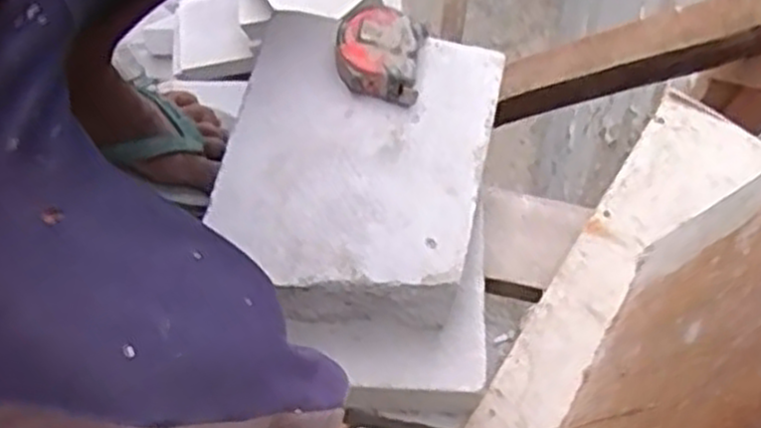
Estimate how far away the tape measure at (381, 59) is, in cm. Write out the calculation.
Opposite edges: (381, 1), (381, 101)
True span ≈ 7.8 cm
Span in the image = 101 - 1 = 100 px
Focal length ≈ 790 px
Distance = focal length · true span / span in the image = 790 · 7.8 / 100 = 61.6 cm
